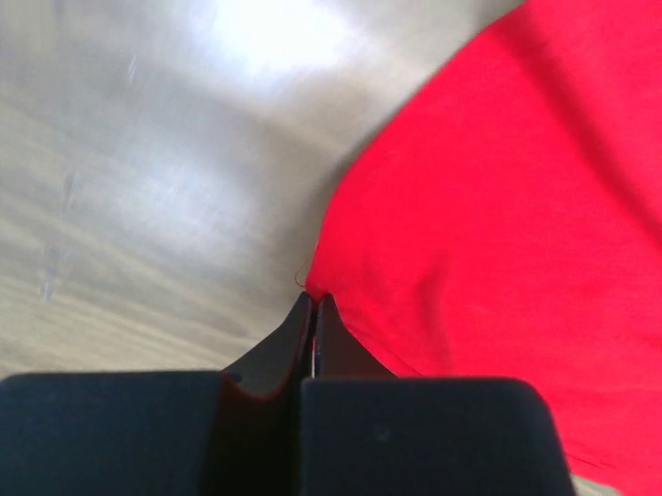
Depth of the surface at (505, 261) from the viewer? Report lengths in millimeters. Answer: 162 millimeters, roughly.
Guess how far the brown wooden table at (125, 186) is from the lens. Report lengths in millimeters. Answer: Looks like 148 millimeters.
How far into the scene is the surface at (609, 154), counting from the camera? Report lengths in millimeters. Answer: Around 142 millimeters.
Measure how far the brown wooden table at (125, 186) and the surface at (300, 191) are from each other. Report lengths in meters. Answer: roughly 0.064 meters
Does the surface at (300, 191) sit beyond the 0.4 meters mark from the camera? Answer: no
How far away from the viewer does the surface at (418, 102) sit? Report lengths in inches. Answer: 5.5 inches or so.
